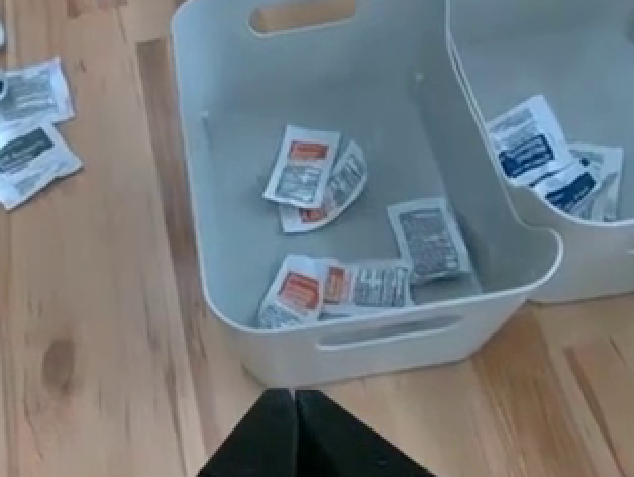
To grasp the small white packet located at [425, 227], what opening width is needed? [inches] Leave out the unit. 1.2
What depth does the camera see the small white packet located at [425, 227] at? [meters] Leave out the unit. 0.338
